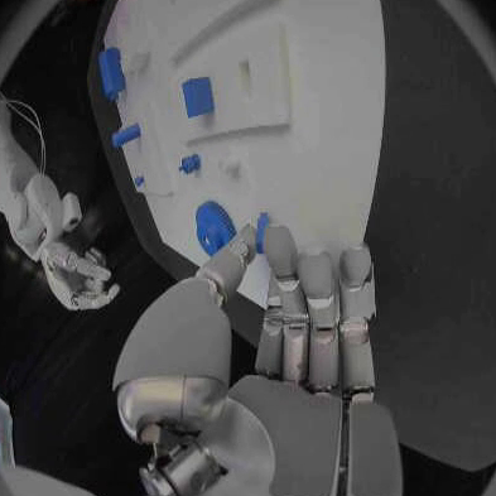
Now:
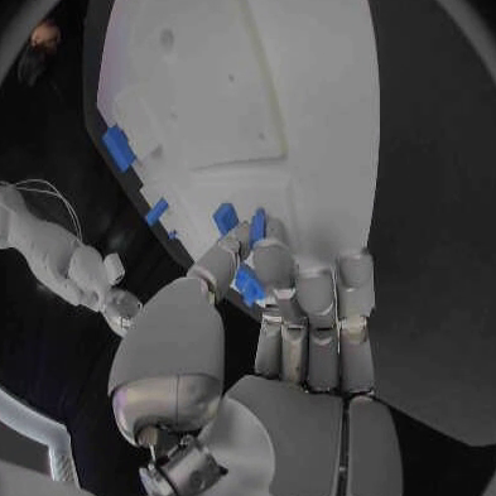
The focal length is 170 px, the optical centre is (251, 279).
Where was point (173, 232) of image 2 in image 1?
[140, 179]
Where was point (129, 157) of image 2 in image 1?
[117, 80]
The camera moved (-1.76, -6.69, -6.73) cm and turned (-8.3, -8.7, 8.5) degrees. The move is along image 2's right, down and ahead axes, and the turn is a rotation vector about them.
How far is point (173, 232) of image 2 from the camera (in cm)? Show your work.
Match in image 1: (140, 179)
Lens distortion: too large to triangulate
Estimated depth ≈ 29.8 cm
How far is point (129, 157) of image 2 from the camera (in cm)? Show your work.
Match in image 1: (117, 80)
Lens distortion: too large to triangulate
Estimated depth ≈ 19.7 cm
